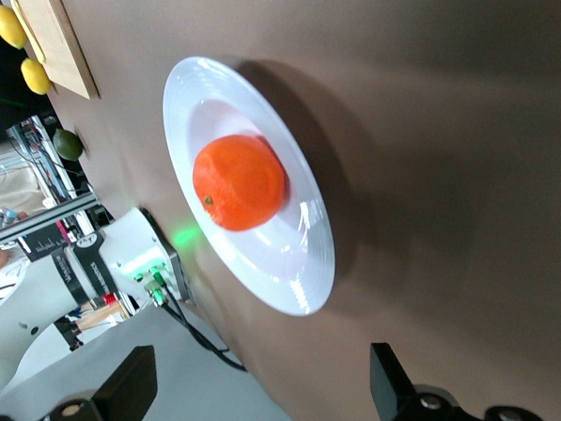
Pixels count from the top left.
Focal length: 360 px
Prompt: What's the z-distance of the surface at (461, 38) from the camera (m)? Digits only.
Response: 0.142

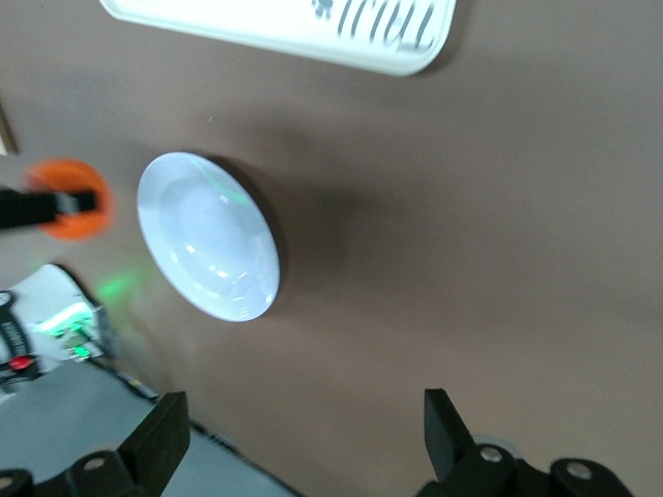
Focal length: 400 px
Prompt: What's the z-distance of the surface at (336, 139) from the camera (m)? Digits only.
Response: 0.367

